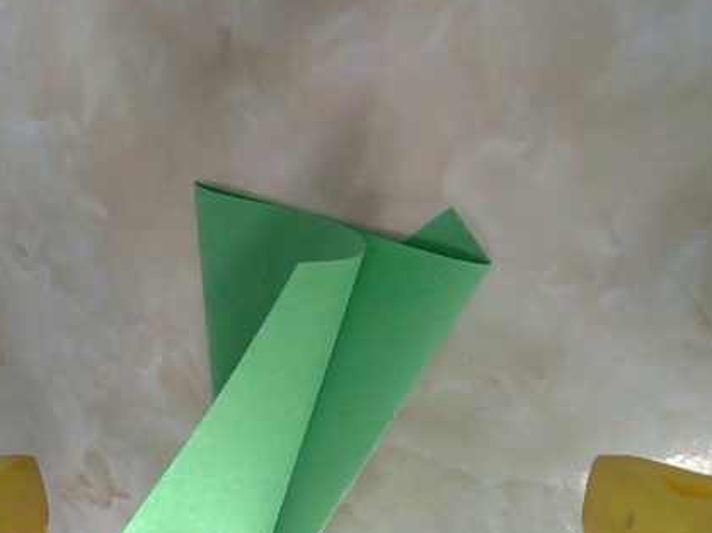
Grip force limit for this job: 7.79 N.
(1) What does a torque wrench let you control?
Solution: It lets you control how tightly a bolt or nut is turned by setting the torque applied.
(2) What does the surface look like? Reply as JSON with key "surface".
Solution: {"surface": "beige, marble-patterned"}
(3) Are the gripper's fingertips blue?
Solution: No, the fingertips at the bottom corners are yellow.
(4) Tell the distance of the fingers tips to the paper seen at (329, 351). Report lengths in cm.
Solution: I'd put it at 6.5 cm.
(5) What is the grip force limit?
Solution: The grip force limit is 7.79 N.
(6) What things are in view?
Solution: Folded green paper, two yellow gripper fingertips
